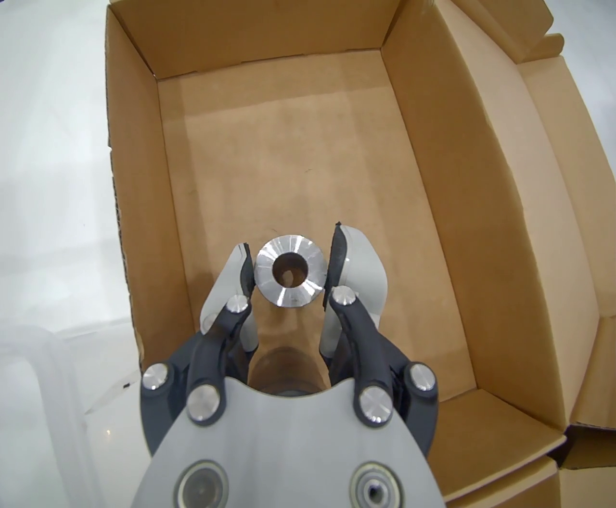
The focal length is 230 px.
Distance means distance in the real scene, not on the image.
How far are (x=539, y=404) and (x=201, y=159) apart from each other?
0.927ft

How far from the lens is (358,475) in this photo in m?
0.045

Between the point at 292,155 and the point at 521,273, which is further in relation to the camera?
the point at 292,155

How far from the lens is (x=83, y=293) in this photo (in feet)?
0.537

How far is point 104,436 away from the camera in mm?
152

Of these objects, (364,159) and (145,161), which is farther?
(364,159)

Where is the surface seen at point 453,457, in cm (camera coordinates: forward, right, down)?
(12.0, 8.8, 12.2)

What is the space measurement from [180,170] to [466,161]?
205mm

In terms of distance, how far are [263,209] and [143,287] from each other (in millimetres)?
94

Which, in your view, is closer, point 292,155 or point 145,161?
point 145,161

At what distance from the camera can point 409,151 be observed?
0.189 meters

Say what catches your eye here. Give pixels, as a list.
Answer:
- shiny metal ring (289, 272)

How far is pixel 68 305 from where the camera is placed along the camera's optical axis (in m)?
0.162

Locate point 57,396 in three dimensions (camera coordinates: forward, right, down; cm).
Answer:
(15.3, -18.1, 11.3)

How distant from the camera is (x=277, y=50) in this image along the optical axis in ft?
0.602

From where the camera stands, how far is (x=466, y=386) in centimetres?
16.9

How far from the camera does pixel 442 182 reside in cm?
16.8

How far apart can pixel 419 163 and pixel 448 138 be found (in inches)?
1.29
